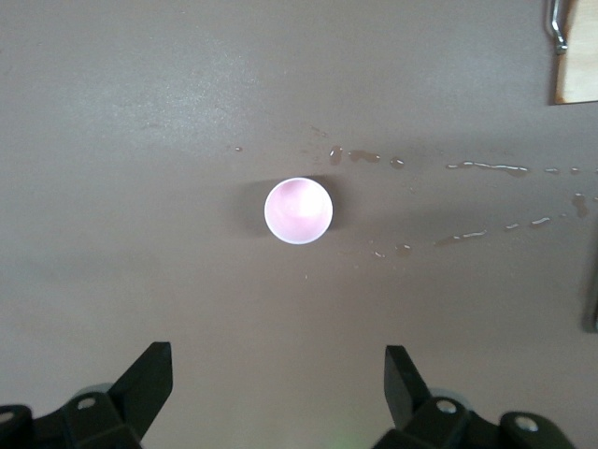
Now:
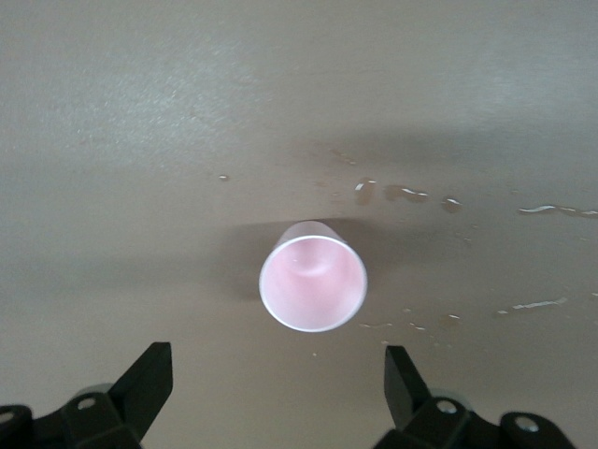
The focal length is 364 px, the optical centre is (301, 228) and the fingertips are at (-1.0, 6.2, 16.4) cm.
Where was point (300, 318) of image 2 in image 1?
[289, 236]
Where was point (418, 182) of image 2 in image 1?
[373, 148]
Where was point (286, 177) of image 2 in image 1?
[281, 147]
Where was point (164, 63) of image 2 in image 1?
[197, 72]
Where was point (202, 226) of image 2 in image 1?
[223, 184]
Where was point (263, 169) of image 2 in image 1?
[265, 142]
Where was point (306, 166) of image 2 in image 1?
[294, 139]
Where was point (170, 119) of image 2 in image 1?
[201, 109]
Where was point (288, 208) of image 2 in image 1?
[283, 168]
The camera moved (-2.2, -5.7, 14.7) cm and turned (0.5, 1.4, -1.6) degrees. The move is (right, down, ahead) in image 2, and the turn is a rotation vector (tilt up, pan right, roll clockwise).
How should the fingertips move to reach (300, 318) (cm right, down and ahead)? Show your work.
In image 1: (289, 236)
Lens distortion: small
With the camera's turn undone = (289, 236) rotated by (-0.5, -1.4, 1.6) degrees = (280, 239)
Shift in y = 239 - 318 = -79 px
Pixels from centre = 239 - 228 = 11 px
Depth = (focal length * move down - pixels from centre * move ahead) / shift = (364 * (-5.7) - 11 * 14.7) / (-79) = (-2074.8 - 161.7) / (-79) = -2236.5 / (-79) = 28.3 cm
Right of the camera = (x - centre x) * depth / focal length = (300 - 301) * 28.3 / 364 = -0.1 cm
Down from the camera = (y - centre y) * depth / focal length = (318 - 228) * 28.3 / 364 = 7.0 cm
From the fingertips = (right, down, depth) - fingertips = (-0.1, 7.0, 28.3) - (-1.0, 6.2, 16.4) = (0.9, 0.8, 11.9) cm
Would closing now pinch that exact spot? no
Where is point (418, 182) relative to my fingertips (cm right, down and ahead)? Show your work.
In image 1: (373, 148)
Lens distortion: small
With the camera's turn undone = (373, 148) rotated by (-0.5, -1.4, 1.6) degrees = (366, 154)
Shift in x = 366 - 418 = -52 px
Pixels from centre = 366 - 301 = 65 px
Depth = (focal length * move right - pixels from centre * move ahead) / shift = (364 * (-2.2) - 65 * 14.7) / (-52) = (-800.8 - 955.5) / (-52) = -1756.3 / (-52) = 33.8 cm
Right of the camera = (x - centre x) * depth / focal length = (418 - 301) * 33.8 / 364 = 10.9 cm
Down from the camera = (y - centre y) * depth / focal length = (182 - 228) * 33.8 / 364 = -4.3 cm
From the fingertips = (right, down, depth) - fingertips = (10.9, -4.3, 33.8) - (-1.0, 6.2, 16.4) = (11.9, -10.5, 17.4) cm
Would closing now pinch that exact spot? no
